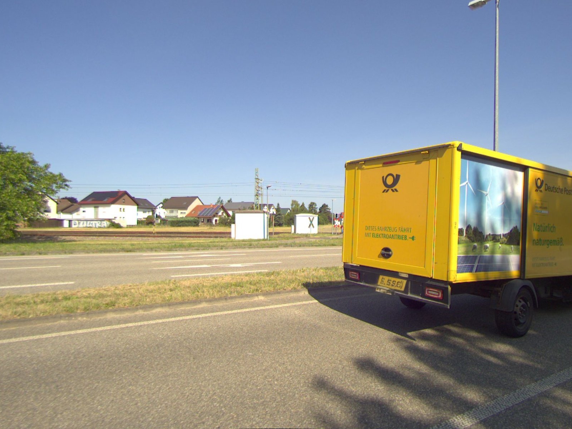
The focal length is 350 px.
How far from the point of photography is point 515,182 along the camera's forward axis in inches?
177

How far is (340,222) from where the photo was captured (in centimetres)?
366

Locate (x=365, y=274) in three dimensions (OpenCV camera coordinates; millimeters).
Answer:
(750, 549, 3358)

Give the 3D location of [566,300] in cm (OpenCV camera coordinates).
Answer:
(511, 151, 649)

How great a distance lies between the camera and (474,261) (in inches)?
162

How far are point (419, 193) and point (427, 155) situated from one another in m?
0.38

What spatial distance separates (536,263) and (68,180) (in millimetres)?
33660

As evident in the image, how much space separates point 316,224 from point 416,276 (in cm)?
116

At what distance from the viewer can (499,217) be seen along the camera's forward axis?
14.3ft

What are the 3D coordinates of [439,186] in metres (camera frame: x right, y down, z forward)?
(1.63, -0.29, 3.78)

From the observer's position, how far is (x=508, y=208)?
4.47m

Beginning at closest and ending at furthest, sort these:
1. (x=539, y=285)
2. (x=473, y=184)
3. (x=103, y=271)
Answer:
(x=473, y=184)
(x=539, y=285)
(x=103, y=271)

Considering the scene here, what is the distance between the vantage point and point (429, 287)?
4169 mm

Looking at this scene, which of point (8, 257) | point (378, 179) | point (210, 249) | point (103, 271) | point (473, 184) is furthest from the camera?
point (210, 249)

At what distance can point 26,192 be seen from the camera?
91.4 ft

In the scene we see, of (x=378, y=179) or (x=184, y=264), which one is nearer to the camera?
(x=378, y=179)

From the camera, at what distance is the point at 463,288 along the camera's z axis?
3.99 meters

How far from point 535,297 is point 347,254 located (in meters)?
3.50

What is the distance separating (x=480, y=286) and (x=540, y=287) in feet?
5.71

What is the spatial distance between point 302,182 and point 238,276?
16.8ft

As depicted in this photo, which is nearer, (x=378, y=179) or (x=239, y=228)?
(x=378, y=179)

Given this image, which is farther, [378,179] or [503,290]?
[503,290]

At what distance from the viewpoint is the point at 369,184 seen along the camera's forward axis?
3.35 meters
